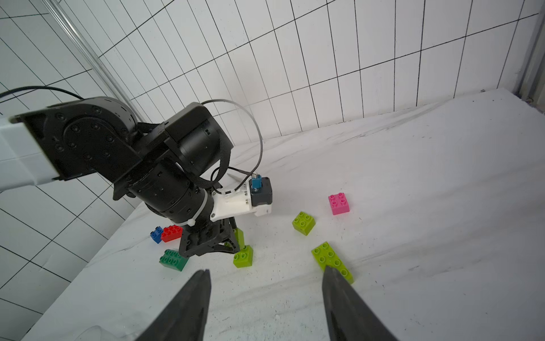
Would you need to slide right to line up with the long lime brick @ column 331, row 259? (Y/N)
Y.
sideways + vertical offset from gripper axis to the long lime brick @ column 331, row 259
Right by 4.0 in, then down by 6.5 in.
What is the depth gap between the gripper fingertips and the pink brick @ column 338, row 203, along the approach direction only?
9.7 in.
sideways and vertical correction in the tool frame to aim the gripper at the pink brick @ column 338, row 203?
Right by 5.6 in, then down by 5.2 in.
